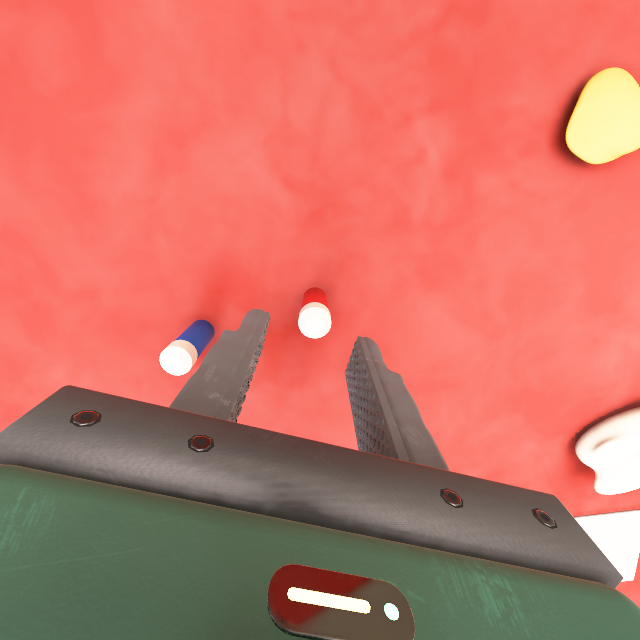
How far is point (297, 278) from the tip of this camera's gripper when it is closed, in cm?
6.9

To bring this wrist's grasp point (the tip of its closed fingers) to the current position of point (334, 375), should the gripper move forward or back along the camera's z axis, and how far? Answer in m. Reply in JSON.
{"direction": "forward", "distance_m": 0.079}

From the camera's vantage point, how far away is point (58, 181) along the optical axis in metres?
0.22

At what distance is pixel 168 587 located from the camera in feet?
0.13

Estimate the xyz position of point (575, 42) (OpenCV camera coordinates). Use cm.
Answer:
(14.6, -15.8, 19.7)

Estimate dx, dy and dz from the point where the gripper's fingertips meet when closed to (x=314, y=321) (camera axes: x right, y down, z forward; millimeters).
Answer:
(3, -12, 6)

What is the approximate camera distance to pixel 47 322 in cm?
24.8

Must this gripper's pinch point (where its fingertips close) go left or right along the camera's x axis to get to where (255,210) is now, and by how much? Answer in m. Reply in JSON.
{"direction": "left", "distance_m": 0.036}

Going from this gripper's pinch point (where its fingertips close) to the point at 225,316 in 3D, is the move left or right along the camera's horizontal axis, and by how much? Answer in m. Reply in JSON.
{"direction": "left", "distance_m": 0.062}

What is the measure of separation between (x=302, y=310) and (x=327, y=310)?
14 millimetres

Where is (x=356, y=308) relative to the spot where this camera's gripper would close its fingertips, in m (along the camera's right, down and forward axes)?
(0.032, -0.021, 0.062)

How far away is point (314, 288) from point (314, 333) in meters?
0.05

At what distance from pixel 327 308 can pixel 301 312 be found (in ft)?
0.06

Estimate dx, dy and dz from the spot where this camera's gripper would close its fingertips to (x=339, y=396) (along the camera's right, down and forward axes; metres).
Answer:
(0.021, 0.047, 0.085)

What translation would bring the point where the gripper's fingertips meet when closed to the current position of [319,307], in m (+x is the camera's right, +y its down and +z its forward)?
(0.006, -0.020, 0.009)

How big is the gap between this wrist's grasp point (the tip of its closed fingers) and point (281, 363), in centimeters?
8.1

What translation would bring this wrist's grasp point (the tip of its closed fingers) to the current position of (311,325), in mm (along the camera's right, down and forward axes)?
(1, -10, 7)

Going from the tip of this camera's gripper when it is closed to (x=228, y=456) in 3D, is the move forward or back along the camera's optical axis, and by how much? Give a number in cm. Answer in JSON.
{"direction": "back", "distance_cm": 12.2}

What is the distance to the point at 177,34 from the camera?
19.4cm

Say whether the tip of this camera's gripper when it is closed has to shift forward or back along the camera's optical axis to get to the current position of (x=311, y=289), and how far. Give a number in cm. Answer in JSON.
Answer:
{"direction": "forward", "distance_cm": 5.2}
